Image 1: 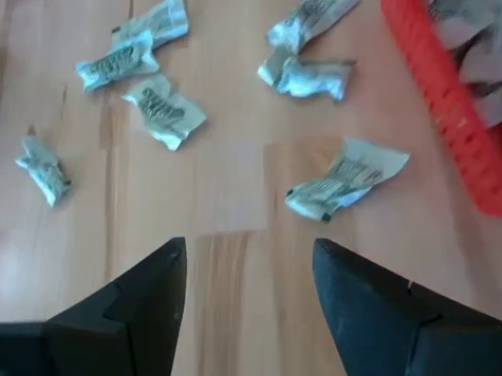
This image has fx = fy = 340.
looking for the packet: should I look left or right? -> right
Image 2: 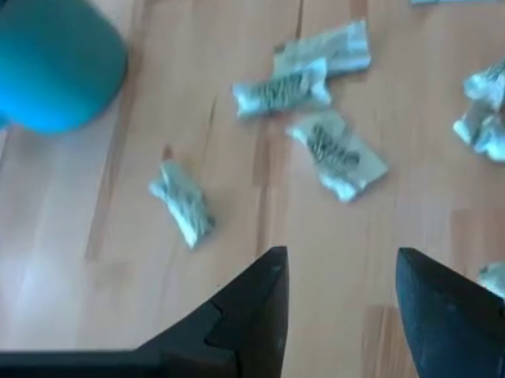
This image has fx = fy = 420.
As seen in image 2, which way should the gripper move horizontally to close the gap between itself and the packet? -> right
